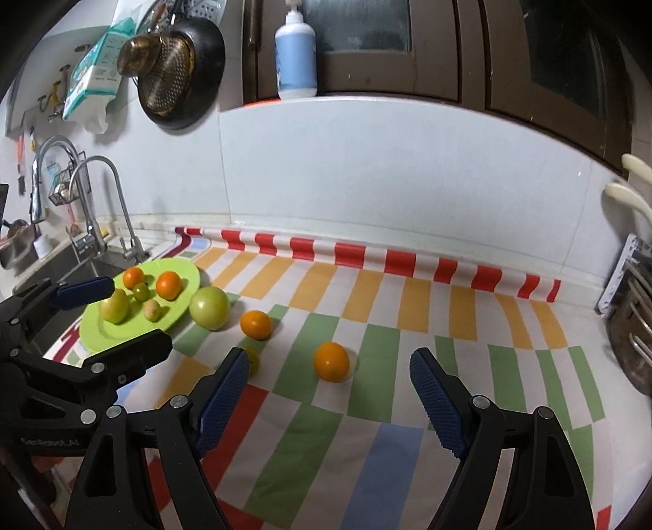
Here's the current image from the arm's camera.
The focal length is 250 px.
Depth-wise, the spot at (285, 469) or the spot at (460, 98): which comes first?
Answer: spot at (285, 469)
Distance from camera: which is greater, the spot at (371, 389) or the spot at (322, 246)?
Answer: spot at (322, 246)
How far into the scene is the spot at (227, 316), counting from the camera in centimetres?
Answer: 26.7
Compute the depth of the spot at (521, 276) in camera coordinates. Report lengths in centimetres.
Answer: 29.4
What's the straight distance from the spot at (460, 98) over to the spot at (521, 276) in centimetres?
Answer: 28.1
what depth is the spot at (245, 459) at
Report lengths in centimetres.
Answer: 15.2
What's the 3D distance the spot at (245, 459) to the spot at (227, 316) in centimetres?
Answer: 15.9
